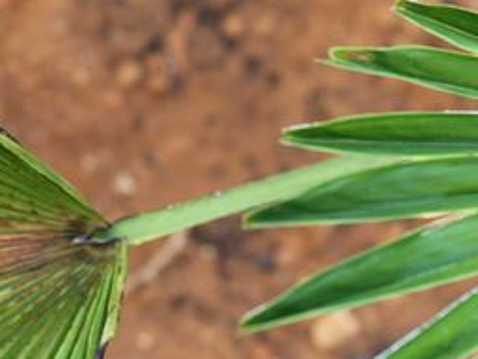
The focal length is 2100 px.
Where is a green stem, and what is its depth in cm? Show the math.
Location: (234, 202)
Opposite edges: (97, 240), (386, 160)
Apparent size = sqrt((386 - 97)^2 + (240 - 160)^2) = 300 px
Real size: about 16.0 cm
Depth = focal length * real size / apparent size = 2100 * 16.0 / 300 = 112.0 cm
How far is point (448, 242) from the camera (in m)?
1.063
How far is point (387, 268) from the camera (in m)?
1.055
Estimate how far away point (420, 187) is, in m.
1.066
